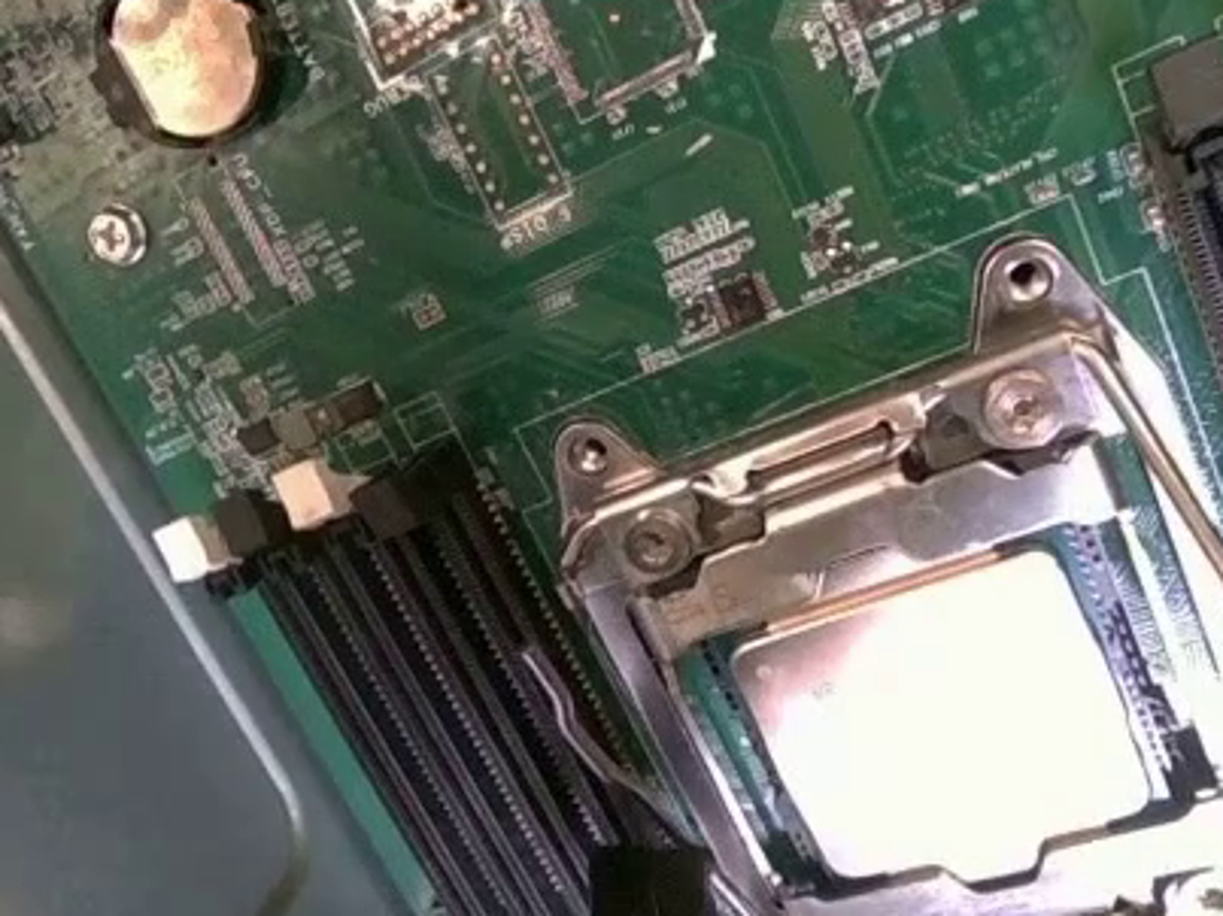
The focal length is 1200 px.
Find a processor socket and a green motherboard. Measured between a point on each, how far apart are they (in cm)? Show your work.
Processor socket: pixel (911, 759), depth ≈ 15.1 cm
Green motherboard: pixel (663, 104), depth ≈ 13.7 cm
Gap in the image plane ≈ 8.5 cm
Depth gap = 15.1 − 13.7 = 1.4 cm
Distance = √(gap in the image plane² + depth gap²) = √(8.5² + 1.4²) = 8.6 cm
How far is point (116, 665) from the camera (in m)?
0.161
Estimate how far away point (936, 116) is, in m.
0.130
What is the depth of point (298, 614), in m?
0.170
